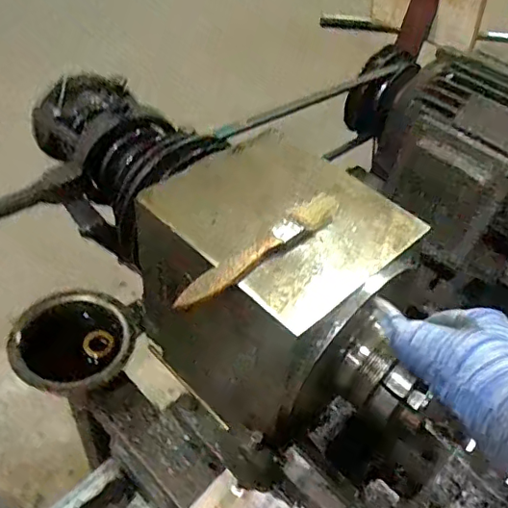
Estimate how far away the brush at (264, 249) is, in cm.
37.8
